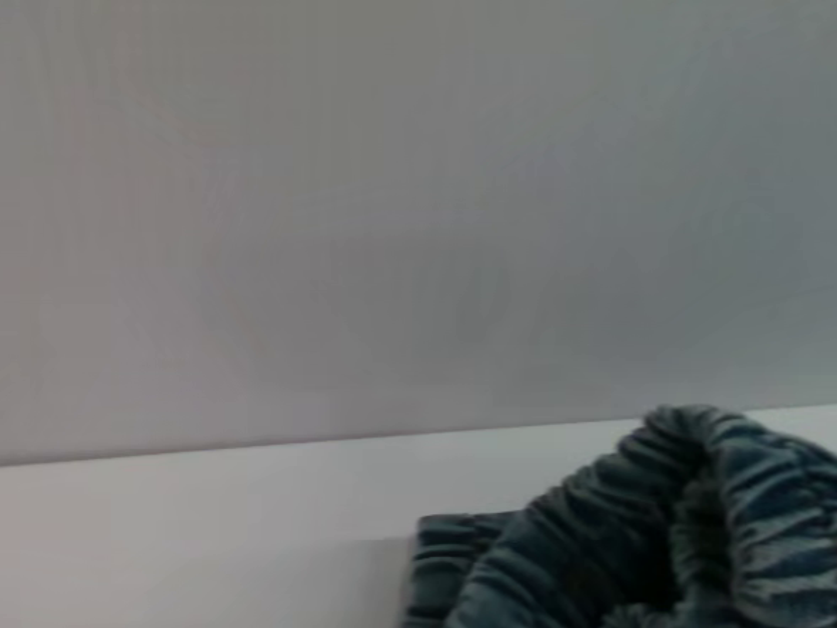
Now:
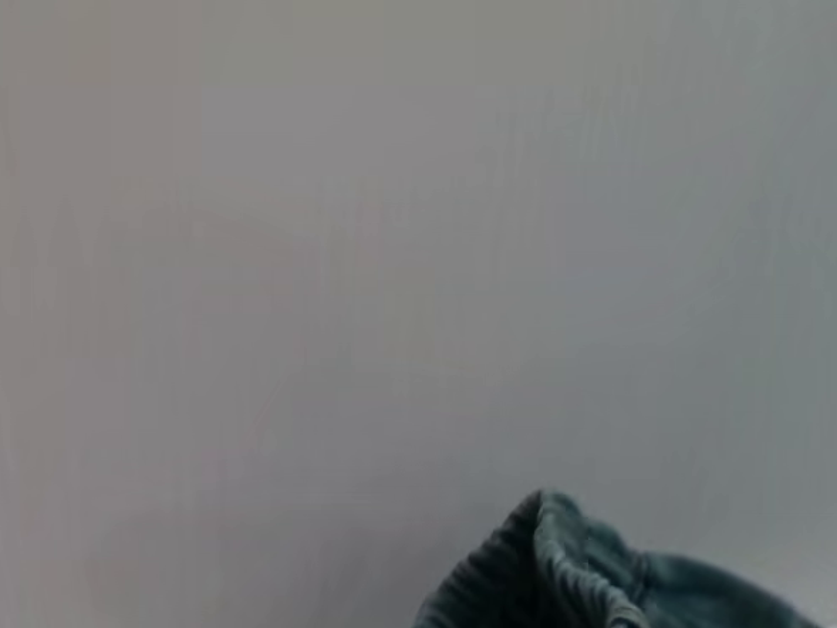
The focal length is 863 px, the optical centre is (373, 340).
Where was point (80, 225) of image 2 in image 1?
out of view
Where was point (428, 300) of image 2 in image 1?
out of view
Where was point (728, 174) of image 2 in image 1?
out of view
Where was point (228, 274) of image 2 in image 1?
out of view
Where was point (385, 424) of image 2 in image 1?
[723, 48]
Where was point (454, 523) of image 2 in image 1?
[767, 204]
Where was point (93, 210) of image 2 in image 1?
out of view
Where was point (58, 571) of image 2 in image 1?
[289, 211]
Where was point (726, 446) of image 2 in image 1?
out of view
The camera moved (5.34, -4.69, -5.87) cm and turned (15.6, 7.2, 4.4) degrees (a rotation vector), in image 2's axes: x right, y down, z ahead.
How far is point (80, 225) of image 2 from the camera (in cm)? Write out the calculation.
In image 1: out of view, so can't triangulate
Estimated depth ≈ 25.1 cm
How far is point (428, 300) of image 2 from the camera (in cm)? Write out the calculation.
In image 1: out of view, so can't triangulate
Estimated depth ≈ 29.3 cm
